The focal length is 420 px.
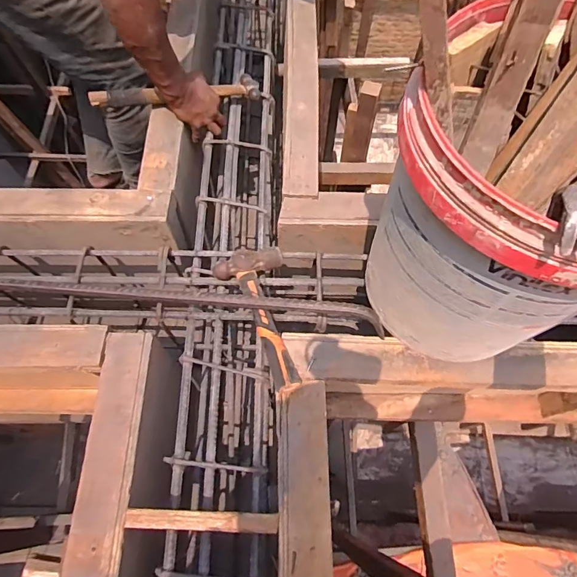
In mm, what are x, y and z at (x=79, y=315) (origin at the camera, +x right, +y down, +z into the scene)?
(-364, 47, 728)

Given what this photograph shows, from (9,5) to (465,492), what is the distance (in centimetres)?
218.3

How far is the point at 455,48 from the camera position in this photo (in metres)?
0.42

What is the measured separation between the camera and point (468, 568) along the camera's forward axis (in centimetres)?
170.9

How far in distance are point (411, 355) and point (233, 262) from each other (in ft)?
1.07

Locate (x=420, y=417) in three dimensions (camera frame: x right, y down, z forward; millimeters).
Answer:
(306, 298, 973)

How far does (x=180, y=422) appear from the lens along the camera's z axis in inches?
25.52

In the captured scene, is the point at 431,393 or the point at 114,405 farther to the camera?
the point at 431,393

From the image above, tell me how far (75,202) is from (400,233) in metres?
0.61

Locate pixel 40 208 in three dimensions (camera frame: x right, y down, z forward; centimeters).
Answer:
(-44.9, -14.5, 75.9)

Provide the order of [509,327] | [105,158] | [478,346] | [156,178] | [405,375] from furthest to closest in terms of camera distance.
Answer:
[105,158]
[156,178]
[405,375]
[478,346]
[509,327]

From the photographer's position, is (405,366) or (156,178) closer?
(405,366)

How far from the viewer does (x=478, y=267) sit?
40.2cm

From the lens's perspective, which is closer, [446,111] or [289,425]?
[446,111]

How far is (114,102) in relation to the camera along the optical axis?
83.1cm

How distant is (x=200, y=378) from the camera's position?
85.2 cm

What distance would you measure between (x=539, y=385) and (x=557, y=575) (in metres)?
1.66

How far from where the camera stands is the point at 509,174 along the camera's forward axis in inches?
17.33

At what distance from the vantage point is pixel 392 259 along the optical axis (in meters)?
0.53

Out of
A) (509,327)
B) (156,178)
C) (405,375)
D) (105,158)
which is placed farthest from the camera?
(105,158)

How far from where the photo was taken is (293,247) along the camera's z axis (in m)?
0.80

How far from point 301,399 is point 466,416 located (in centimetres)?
53.6

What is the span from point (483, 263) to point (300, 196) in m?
0.43
